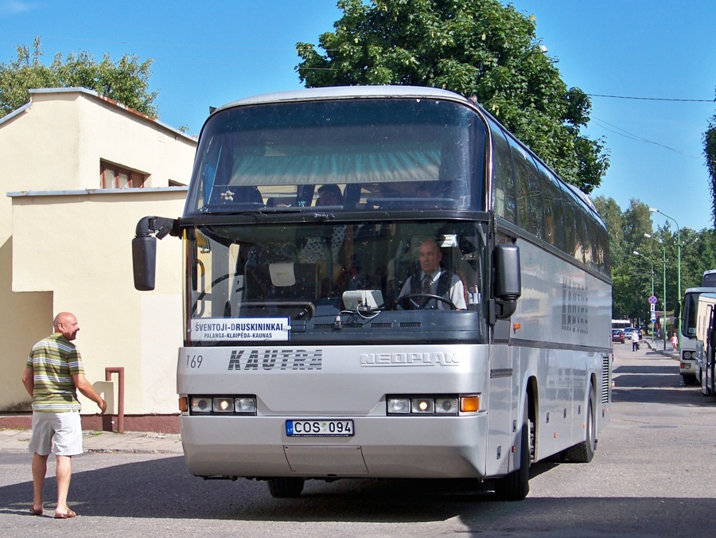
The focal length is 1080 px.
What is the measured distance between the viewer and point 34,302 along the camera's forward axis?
62.6 ft

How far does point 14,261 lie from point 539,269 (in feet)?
33.5

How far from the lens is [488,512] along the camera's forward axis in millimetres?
9078

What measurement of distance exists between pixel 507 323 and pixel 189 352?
103 inches

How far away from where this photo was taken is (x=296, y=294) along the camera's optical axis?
8336 millimetres

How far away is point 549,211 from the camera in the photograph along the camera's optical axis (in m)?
11.6

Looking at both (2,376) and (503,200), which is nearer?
(503,200)

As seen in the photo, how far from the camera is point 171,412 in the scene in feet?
55.8

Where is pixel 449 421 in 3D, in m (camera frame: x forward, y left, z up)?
(7.93, -0.68, -1.12)

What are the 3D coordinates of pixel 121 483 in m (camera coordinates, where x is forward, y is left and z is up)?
(11.67, 2.57, -2.33)

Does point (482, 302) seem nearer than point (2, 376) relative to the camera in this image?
Yes

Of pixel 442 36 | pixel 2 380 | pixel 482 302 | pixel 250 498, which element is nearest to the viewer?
pixel 482 302

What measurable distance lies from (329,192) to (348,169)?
244 mm

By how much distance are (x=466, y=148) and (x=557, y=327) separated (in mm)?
3906

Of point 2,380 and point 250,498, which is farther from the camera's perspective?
point 2,380

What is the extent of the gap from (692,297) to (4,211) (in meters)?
19.8

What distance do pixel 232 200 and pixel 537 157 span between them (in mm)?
4397

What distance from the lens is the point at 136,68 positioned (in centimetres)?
4450

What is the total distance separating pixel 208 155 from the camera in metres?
8.81

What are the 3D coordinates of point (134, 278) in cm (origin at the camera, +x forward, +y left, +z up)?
(845, 175, -7)

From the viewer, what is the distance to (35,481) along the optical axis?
30.7ft

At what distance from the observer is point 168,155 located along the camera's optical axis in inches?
877

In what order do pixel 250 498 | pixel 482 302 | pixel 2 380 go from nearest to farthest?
pixel 482 302 → pixel 250 498 → pixel 2 380
